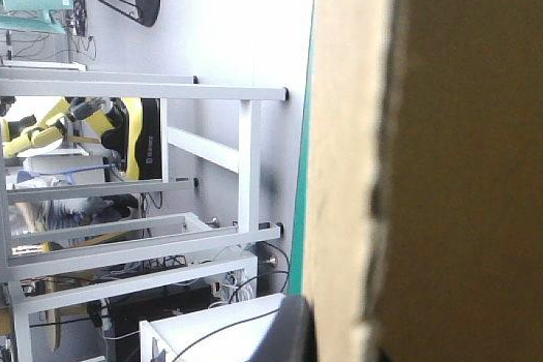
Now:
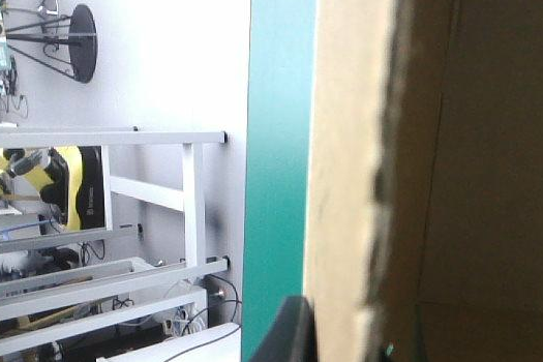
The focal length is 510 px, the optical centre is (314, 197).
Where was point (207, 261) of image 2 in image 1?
[259, 227]
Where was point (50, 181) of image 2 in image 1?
[110, 127]
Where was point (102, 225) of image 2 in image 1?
[159, 177]
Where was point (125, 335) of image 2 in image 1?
[174, 294]
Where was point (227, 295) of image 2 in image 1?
[278, 264]
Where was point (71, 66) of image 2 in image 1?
[136, 9]
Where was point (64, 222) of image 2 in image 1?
[124, 169]
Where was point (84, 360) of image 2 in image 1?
[130, 317]
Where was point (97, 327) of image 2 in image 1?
[145, 287]
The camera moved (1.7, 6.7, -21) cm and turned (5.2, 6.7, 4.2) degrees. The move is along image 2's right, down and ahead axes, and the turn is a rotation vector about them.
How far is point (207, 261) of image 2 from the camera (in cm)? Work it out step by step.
Same point in image 1: (259, 227)
Lens distortion: small
Without the rotation = (259, 227) rotated by (-5.2, -6.7, -4.2) degrees = (201, 281)
Shift in y = 281 - 261 = 20 px
Pixels from centre = 281 - 197 = 84 px
Depth = (focal length * move down - pixels from centre * move ahead) / shift = (510 * 6.7 - 84 * (-21)) / 20 = (3417 - (-1764)) / 20 = 5181 / 20 = 259.1 cm
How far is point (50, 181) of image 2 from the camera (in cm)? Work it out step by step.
Same point in image 1: (110, 127)
Lens distortion: small
Without the rotation = (110, 127) rotated by (-5.2, -6.7, -4.2) degrees = (36, 189)
Shift in x = 36 - 50 = -14 px
Pixels from centre = 36 - 314 = -278 px
Depth = (focal length * move right - pixels from centre * move ahead) / shift = (510 * 1.7 - (-278) * (-21)) / (-14) = (867 - 5838) / (-14) = -4971 / (-14) = 355.1 cm
